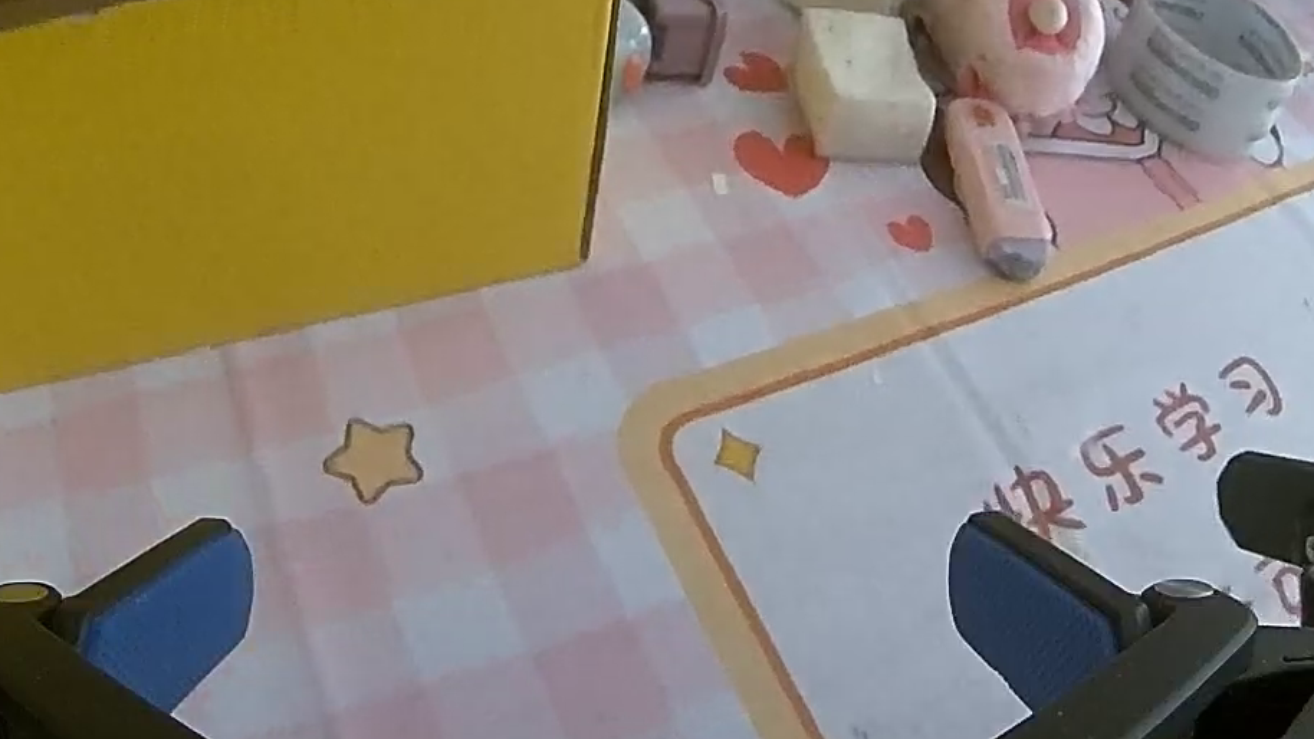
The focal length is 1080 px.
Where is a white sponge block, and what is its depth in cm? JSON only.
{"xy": [869, 108], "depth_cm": 36.0}
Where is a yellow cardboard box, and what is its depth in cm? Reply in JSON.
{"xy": [222, 23], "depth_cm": 21.9}
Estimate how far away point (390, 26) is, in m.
0.237
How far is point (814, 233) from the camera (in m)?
0.350
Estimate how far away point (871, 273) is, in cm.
34.1
